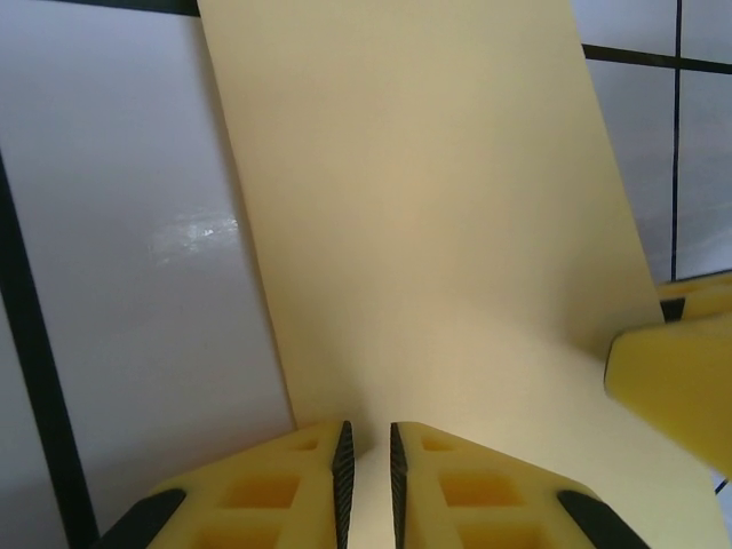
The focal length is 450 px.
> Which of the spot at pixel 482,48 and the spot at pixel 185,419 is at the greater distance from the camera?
spot at pixel 482,48
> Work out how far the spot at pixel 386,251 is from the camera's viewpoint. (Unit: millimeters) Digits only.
94
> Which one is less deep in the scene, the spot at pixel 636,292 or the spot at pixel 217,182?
spot at pixel 217,182
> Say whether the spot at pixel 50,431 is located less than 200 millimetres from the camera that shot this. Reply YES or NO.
YES.
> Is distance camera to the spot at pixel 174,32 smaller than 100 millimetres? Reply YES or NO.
YES.
